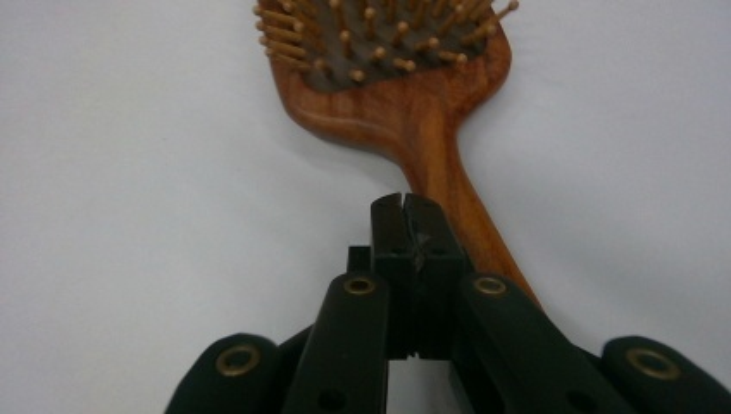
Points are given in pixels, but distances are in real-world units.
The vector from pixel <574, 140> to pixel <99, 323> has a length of 16.6 cm.
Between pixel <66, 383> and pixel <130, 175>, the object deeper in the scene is pixel <130, 175>.
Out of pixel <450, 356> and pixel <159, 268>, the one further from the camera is pixel <159, 268>.
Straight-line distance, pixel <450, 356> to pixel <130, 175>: 12.1 cm.
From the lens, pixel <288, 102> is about 12.6 cm away.
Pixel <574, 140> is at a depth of 13.2 cm.
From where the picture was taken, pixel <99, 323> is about 11.1 cm away.
